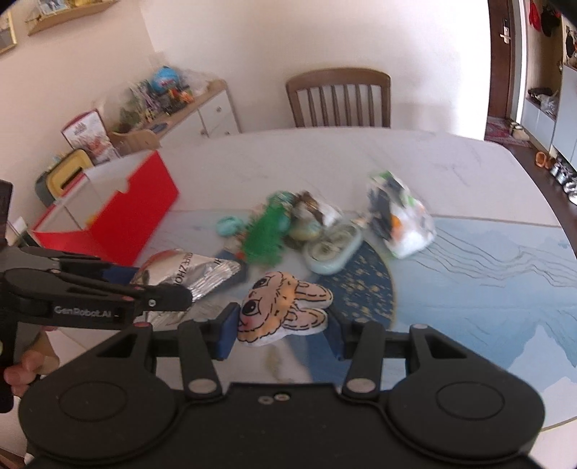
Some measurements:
depth at point (113, 123): 81.6 centimeters
point (278, 356) distance to camera: 24.9 centimeters
direct distance point (184, 290)–point (305, 211): 18.4 centimeters
range point (113, 123) to point (183, 131): 30.7 centimeters
point (305, 211) observed depth: 32.4 centimeters
